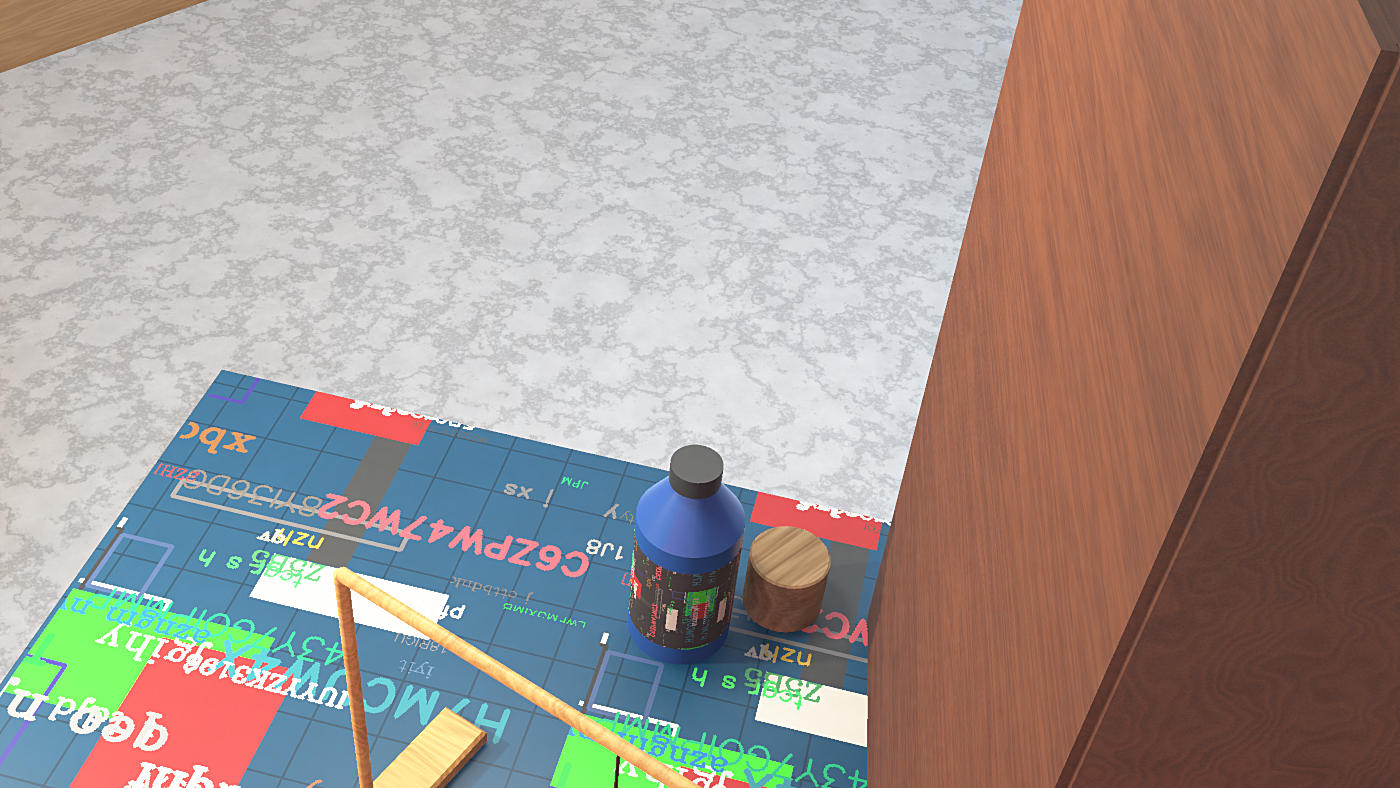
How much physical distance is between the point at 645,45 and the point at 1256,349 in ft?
9.48

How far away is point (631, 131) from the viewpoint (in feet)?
9.49

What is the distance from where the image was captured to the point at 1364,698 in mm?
411

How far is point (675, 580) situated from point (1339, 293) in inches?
23.02

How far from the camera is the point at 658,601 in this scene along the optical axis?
0.89 meters

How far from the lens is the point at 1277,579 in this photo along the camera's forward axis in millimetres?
382

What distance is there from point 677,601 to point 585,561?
0.370 ft

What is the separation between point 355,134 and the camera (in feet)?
9.22

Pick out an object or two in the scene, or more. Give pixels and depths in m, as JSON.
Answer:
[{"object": "bottle", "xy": [685, 560], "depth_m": 0.858}]

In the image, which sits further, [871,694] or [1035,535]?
[871,694]

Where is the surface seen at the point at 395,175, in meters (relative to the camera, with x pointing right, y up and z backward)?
(-0.547, 0.393, -2.729)

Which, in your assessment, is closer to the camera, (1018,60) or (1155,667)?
(1155,667)

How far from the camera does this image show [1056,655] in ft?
1.55

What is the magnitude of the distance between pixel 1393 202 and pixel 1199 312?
0.07m

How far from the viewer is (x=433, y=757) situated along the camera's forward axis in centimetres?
84.9

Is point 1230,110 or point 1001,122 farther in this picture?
point 1001,122

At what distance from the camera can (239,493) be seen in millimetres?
995

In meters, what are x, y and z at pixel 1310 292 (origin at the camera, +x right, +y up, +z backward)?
(0.129, 0.021, -0.320)
